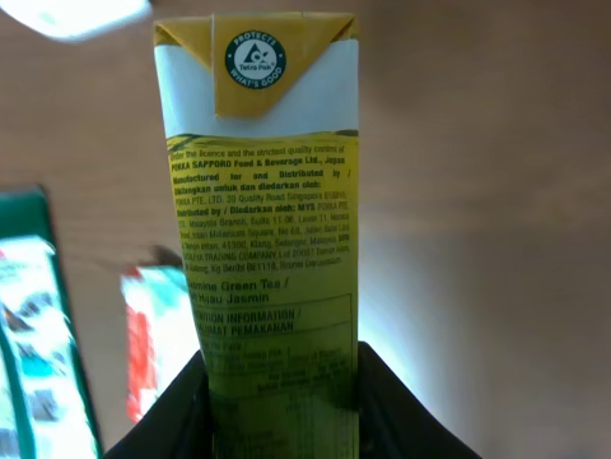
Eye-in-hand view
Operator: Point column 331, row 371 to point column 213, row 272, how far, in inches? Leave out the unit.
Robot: 1.2
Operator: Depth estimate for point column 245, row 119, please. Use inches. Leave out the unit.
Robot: 2.8
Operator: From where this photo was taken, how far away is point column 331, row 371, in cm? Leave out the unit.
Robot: 8.1
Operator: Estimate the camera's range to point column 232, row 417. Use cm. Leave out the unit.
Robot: 7.7
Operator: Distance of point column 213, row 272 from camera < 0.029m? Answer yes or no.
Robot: No
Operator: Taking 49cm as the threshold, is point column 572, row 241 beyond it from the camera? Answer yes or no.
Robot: No
